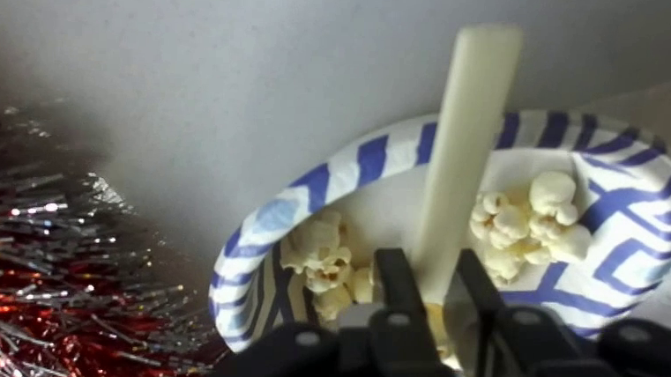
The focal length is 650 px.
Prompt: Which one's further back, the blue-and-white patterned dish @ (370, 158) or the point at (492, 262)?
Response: The point at (492, 262).

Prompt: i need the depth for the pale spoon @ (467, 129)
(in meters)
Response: ~0.132 meters.

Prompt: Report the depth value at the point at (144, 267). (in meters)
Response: ~0.221 meters.

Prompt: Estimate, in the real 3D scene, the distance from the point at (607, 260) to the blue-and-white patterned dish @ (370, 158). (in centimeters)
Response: ~9.5 centimeters.

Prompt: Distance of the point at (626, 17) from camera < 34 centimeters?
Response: Yes.

